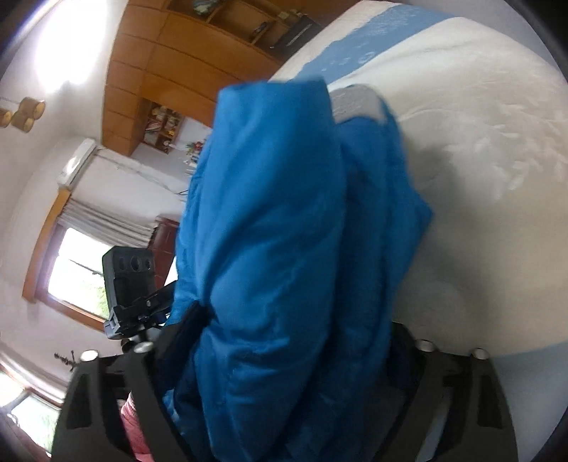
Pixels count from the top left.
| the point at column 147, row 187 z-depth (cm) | 252.1 |
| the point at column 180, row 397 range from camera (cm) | 7.4 |
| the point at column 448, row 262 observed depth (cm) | 8.1 |
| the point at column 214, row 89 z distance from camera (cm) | 166.2 |
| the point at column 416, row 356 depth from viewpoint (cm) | 6.2 |
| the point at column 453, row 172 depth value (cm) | 9.0 |
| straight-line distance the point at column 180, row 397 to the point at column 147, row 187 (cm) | 317.3 |
